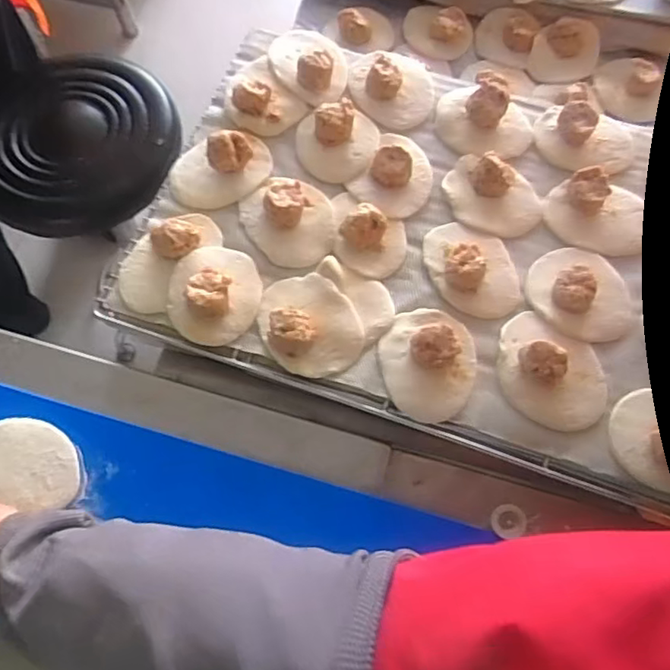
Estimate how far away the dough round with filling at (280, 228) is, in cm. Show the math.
Edges: (239, 221), (334, 221)
True span ~ 9.5 cm
Span in the image = 334 - 239 = 95 px
Focal length ~ 600 px
Depth = focal length * true span / span in the image = 600 * 9.5 / 95 = 60.0 cm
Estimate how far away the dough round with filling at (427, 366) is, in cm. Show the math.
Edges: (426, 308), (426, 423)
True span ~ 10.5 cm
Span in the image = 423 - 308 = 115 px
Depth = focal length * true span / span in the image = 600 * 10.5 / 115 = 54.8 cm
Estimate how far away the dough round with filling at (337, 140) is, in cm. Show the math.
Edges: (307, 172), (364, 114)
True span ~ 8.5 cm
Span in the image = sqrt((364 - 307)**2 + (172 - 114)**2) = 81 px
Depth = focal length * true span / span in the image = 600 * 8.5 / 81 = 63.0 cm
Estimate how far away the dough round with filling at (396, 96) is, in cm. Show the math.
Edges: (348, 90), (435, 90)
True span ~ 9.5 cm
Span in the image = 435 - 348 = 87 px
Depth = focal length * true span / span in the image = 600 * 9.5 / 87 = 65.5 cm
